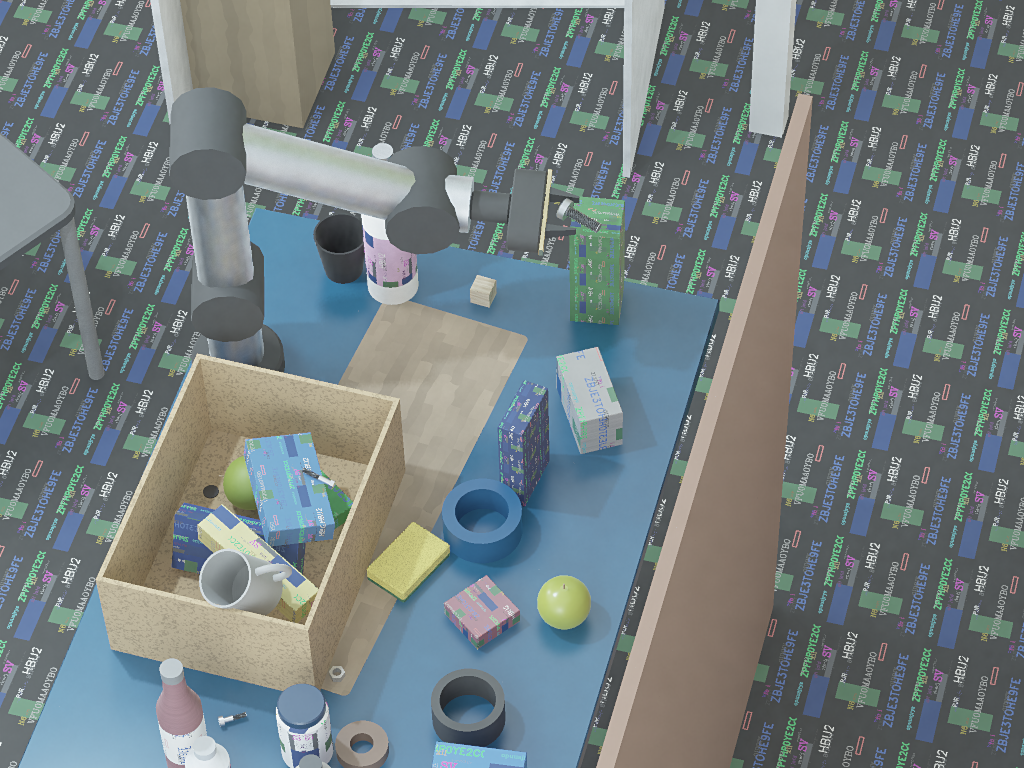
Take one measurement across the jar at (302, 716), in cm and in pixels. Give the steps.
True span: about 9.5 cm
Edge pixels: (298, 684), (307, 754)
Span in the image = sqrt((307 - 298)^2 + (754 - 684)^2) = 71 px
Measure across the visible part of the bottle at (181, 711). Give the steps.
True span: about 5.8 cm
Edge pixels: (157, 717), (201, 708)
Span in the image = sqrt((201 - 157)^2 + (717 - 708)^2) = 45 px
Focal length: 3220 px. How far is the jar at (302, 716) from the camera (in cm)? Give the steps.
Depth = focal length * true span / span in the image = 3220 * 9.5 / 71 = 430.8 cm
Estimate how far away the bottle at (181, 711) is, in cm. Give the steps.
Depth = focal length * true span / span in the image = 3220 * 5.8 / 45 = 415.0 cm
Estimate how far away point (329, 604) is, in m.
4.336
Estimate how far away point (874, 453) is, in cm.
560.6
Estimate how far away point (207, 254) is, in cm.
447.4
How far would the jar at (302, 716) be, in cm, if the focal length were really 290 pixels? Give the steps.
Depth = focal length * true span / span in the image = 290 * 9.5 / 71 = 38.8 cm
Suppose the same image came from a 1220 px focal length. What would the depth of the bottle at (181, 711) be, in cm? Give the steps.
Depth = focal length * true span / span in the image = 1220 * 5.8 / 45 = 157.2 cm
